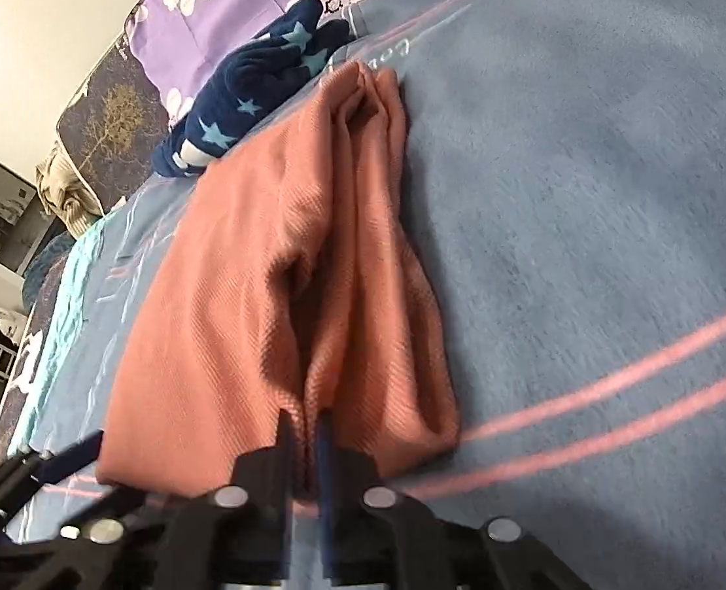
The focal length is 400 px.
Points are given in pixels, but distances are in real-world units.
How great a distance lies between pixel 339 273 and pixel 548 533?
0.349ft

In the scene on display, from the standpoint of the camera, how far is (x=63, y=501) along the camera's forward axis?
26.9 centimetres

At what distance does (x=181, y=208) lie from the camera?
1.441 feet

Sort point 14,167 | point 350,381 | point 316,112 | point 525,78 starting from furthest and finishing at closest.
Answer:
point 14,167
point 316,112
point 525,78
point 350,381

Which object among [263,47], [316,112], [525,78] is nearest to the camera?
[525,78]

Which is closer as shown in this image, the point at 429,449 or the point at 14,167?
the point at 429,449

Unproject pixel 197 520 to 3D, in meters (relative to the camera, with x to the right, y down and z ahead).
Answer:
(-0.031, 0.044, 0.064)

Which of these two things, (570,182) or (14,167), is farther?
(14,167)

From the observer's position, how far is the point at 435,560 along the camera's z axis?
5.9cm

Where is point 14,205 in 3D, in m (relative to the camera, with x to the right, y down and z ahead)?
(-3.550, -1.012, 2.919)

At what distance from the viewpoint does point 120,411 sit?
18.0 cm

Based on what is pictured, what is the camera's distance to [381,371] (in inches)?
4.65

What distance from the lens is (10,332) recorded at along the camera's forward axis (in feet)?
7.649

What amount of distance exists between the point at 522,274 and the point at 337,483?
0.080 meters

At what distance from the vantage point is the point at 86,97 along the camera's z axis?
103.1 cm

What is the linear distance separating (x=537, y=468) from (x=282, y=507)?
0.204ft

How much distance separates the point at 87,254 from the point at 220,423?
87.7cm

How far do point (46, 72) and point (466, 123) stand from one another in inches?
65.74

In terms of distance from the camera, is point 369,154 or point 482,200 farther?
point 369,154

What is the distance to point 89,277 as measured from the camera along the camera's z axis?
0.722m

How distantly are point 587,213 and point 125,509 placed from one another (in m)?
0.236

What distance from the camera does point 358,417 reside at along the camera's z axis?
0.115 meters

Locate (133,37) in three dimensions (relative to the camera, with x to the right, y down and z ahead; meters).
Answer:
(-0.672, -0.827, 0.909)
